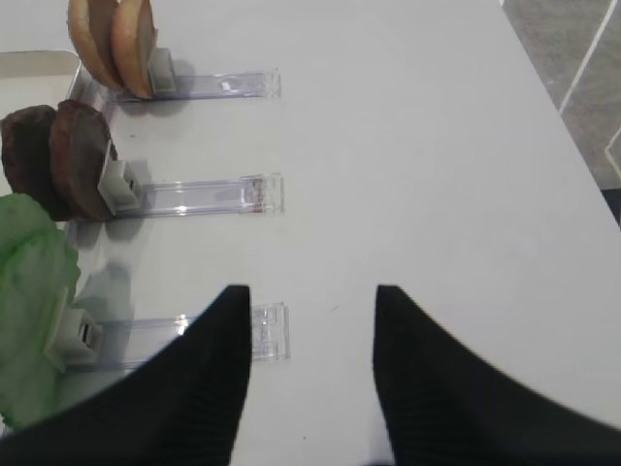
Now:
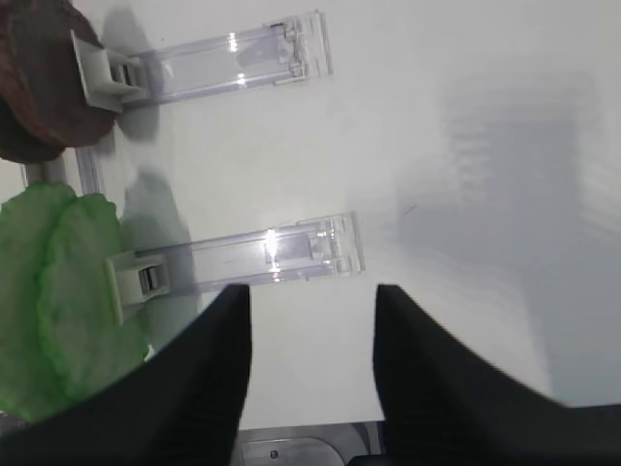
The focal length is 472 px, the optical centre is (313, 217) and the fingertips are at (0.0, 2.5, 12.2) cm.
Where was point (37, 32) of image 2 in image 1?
[85, 137]
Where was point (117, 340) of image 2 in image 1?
[34, 369]
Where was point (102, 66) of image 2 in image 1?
[120, 167]
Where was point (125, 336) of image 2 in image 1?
[42, 374]
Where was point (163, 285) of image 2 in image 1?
[94, 350]
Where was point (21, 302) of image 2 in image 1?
out of view
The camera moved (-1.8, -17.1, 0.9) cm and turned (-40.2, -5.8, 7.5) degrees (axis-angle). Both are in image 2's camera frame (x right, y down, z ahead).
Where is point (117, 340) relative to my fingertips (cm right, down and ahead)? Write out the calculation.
Same point in image 1: (34, 369)
Lens distortion: small
Without the rotation = (34, 369) rotated by (40.2, 5.8, -7.5) degrees = (94, 57)
Disparity in y = 57 − 340 = -283 px
Pixels from centre = 57 − 217 = -160 px
Depth = (focal length × move down − pixels from centre × move ahead) ÷ disparity = (472 × (-17.1) − (-160) × 0.9) ÷ (-283) = (-8071.2 − (-144)) ÷ (-283) = -7927.2 ÷ (-283) = 28.0 cm
Right of the camera ≈ -11.5 cm
Down from the camera ≈ 7.2 cm
From the fingertips = (right, down, depth) − fingertips = (-11.5, 7.2, 28.0) − (0.0, 2.5, 12.2) = (-11.5, 4.7, 15.8) cm
Between the fingers? no
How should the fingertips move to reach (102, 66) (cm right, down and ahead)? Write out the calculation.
Same point in image 1: (120, 167)
Lens distortion: small
Without the rotation = (120, 167) rotated by (40.2, 5.8, -7.5) degrees = (79, -221)
Disparity in y = -221 − 66 = -287 px
Pixels from centre = -221 − 217 = -438 px
Depth = (focal length × move down − pixels from centre × move ahead) ÷ disparity = (472 × (-17.1) − (-438) × 0.9) ÷ (-287) = (-8071.2 − (-394.2)) ÷ (-287) = -7677 ÷ (-287) = 26.7 cm
Right of the camera ≈ -11.8 cm
Down from the camera ≈ -8.5 cm
From the fingertips = (right, down, depth) − fingertips = (-11.8, -8.5, 26.7) − (0.0, 2.5, 12.2) = (-11.8, -11.0, 14.5) cm
Between the fingers? no
